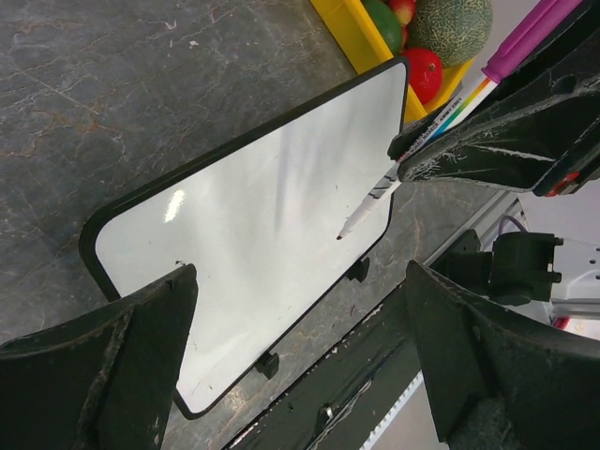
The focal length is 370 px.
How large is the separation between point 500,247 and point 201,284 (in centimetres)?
40.0

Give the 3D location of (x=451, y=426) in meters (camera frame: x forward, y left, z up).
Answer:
(0.103, -0.041, -0.057)

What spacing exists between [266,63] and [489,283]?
38.8 cm

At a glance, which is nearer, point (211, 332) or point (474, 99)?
point (474, 99)

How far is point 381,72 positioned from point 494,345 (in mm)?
261

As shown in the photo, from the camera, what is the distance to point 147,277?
0.194m

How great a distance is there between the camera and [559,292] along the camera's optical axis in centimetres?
43.5

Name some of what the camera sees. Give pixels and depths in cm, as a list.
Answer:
- whiteboard (262, 244): 26.7 cm
- tray (347, 28): 45.8 cm
- bench (112, 94): 31.0 cm

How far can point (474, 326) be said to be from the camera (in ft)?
0.304

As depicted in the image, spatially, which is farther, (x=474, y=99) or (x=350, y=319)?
(x=350, y=319)

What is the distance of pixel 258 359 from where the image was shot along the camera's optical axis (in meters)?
0.332

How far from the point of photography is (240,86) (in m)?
0.387

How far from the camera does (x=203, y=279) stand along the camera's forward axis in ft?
0.755

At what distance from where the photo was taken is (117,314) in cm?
9.4

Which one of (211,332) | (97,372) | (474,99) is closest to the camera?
(97,372)

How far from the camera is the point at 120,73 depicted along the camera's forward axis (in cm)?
31.6

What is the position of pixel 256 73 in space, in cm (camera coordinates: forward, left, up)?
(40.2, 5.4, 16.7)

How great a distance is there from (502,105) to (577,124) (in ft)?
0.129
